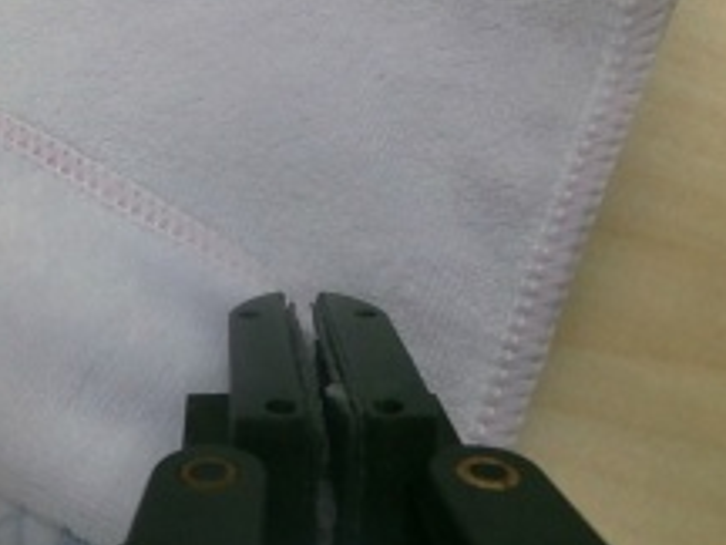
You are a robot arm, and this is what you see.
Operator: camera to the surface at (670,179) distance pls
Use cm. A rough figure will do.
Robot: 14 centimeters
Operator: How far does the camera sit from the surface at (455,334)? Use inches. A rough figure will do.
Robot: 5 inches
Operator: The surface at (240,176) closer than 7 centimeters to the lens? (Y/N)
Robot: N
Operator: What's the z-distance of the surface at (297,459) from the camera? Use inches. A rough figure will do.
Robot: 3 inches
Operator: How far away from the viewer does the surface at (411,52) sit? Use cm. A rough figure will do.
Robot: 14 centimeters
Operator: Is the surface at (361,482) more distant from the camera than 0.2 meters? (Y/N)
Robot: N
